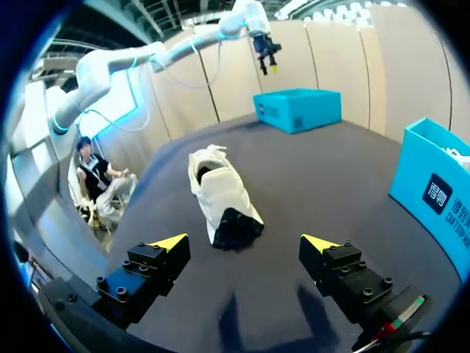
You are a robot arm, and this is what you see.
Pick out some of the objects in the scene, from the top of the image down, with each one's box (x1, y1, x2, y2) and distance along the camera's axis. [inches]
- blue box: [253, 88, 341, 134]; 19.7 in
- white shoe: [188, 145, 264, 249]; 7.5 in

